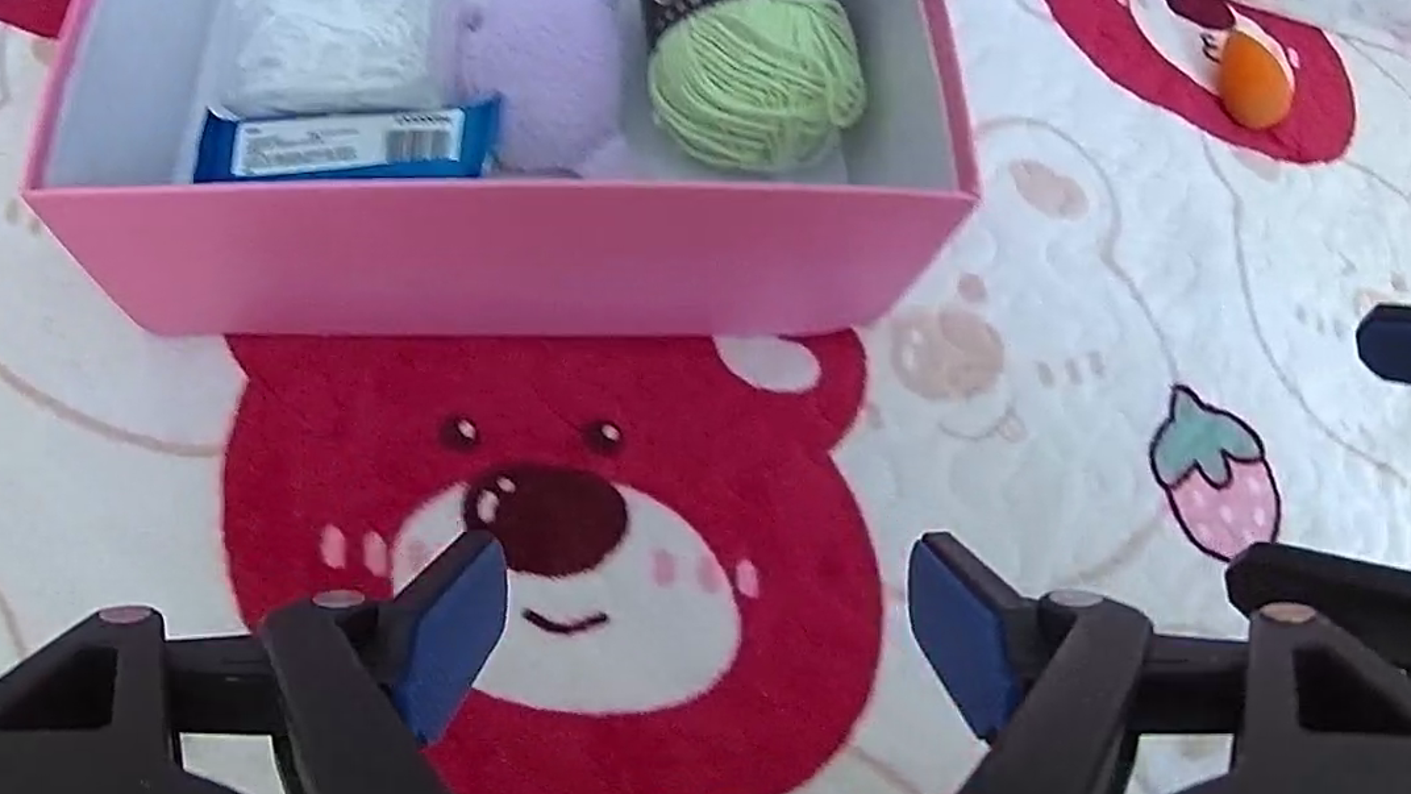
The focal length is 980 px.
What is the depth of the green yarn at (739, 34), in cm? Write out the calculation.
True size ≈ 7.4 cm
Endpoints: (648, 62), (842, 4)
Size in pixels = √((842 - 648)² + (62 - 4)²) = 202 px
Distance = focal length × true size / size in pixels = 980 × 7.4 / 202 = 35.9 cm
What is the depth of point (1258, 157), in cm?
44.5
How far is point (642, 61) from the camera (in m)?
0.378
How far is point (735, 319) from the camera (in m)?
0.347
